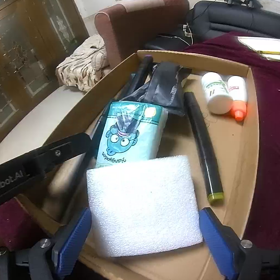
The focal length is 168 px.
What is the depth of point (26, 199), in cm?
15.1
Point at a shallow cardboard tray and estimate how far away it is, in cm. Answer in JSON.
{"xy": [248, 150], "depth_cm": 13.1}
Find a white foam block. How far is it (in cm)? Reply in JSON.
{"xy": [145, 205], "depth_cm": 11.6}
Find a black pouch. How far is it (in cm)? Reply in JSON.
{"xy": [165, 88], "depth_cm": 16.5}
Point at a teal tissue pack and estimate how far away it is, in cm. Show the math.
Pixel: (131, 134)
Endpoints: (102, 130), (159, 145)
Span in pixels = sqrt((159 - 102)^2 + (145 - 130)^2) = 59 px
Real span: about 5.4 cm
Depth = focal length * real span / span in pixels = 168 * 5.4 / 59 = 15.4 cm
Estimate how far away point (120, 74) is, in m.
0.25
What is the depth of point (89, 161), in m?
0.18
